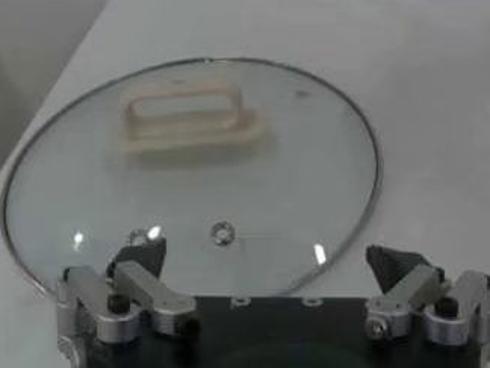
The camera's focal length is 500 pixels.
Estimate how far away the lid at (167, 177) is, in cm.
37.1
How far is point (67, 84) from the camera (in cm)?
48.4
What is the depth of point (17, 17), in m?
0.69
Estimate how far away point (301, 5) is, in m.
0.57
